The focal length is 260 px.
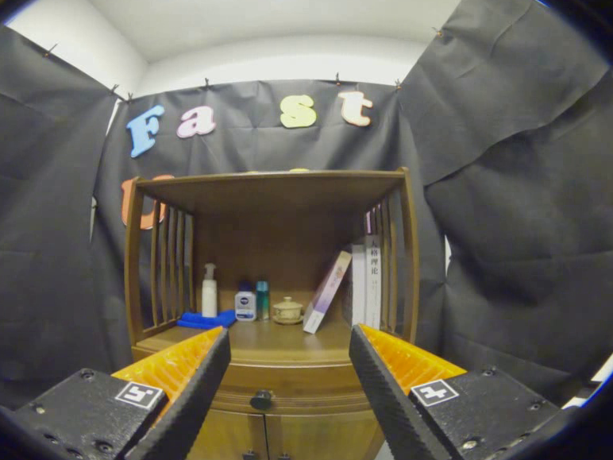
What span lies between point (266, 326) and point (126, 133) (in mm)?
1458

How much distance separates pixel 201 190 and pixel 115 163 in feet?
3.496

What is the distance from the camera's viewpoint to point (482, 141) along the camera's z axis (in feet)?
2.371

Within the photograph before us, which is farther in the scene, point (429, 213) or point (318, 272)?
point (429, 213)

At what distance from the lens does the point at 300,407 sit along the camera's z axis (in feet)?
1.180

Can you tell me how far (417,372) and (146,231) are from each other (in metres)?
1.221

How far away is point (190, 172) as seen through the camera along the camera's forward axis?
1147 millimetres

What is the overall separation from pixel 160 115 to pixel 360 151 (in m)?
1.179

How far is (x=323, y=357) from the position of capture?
0.422 metres

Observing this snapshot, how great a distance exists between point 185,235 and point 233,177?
1.301 ft

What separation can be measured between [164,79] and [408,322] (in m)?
2.716

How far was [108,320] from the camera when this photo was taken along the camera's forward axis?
3.124ft

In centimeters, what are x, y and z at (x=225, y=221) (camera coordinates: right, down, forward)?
(-25.2, -3.1, 77.5)

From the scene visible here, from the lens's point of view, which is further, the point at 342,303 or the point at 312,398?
the point at 342,303

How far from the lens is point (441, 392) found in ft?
0.209

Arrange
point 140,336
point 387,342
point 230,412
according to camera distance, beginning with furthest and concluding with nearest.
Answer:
point 140,336 > point 230,412 > point 387,342

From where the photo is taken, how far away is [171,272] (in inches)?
23.28

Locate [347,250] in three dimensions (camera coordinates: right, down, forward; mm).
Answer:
(106, 61, 655)

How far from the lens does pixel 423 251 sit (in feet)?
3.520

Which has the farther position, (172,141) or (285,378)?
(172,141)

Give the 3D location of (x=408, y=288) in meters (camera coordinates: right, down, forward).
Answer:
(0.185, 0.121, 0.426)

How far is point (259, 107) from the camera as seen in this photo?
124.8 centimetres

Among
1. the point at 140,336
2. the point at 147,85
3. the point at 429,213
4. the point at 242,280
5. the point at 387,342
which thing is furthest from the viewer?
the point at 147,85
